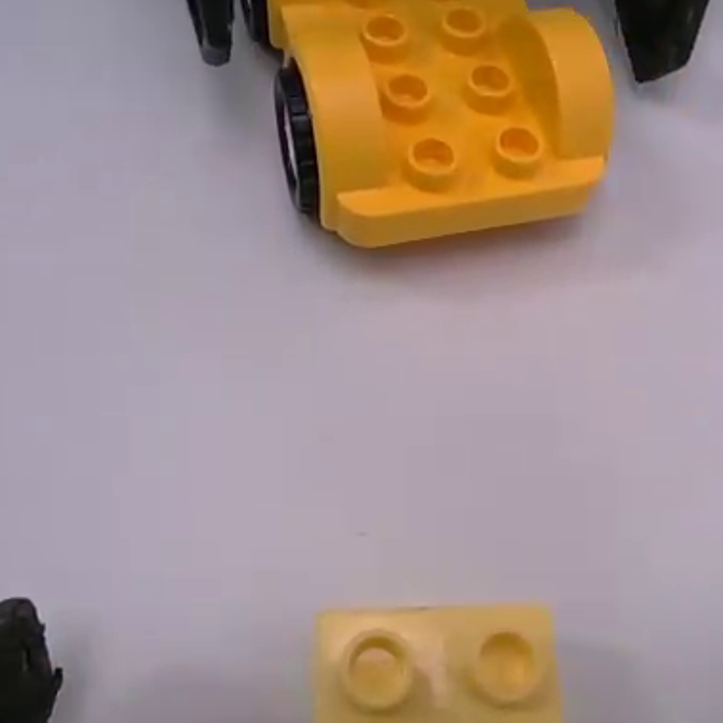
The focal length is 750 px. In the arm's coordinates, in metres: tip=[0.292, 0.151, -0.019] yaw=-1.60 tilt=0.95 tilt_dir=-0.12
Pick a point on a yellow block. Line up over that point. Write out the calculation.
Yellow block: pixel (435, 699)
Going straight down, the gripper lands at: (410, 640)
Error right in the picture ≈ 0.003 m
Error up in the picture ≈ -0.008 m
Picture right, in the arm's axes = (cos(yaw), sin(yaw)) = (cos(-1.60), sin(-1.60)) = (-0.029, -1.000)
Picture up, in the arm's axes = (-sin(yaw), cos(yaw)) = (1.000, -0.029)
Move = error right * picture right + error up * picture up = 0.003 * (-0.029, -1.000) + (-0.008) * (1.000, -0.029) = (-0.008, -0.003) m
New position = tip + move = (0.292, 0.151) + (-0.008, -0.003) = (0.284, 0.148) m
Length of the move = sqrt((-0.008)^2 + (-0.003)^2) = 0.009 m
Lined up before moving (within 0.02 m)? 0.009 < 0.02, so yes
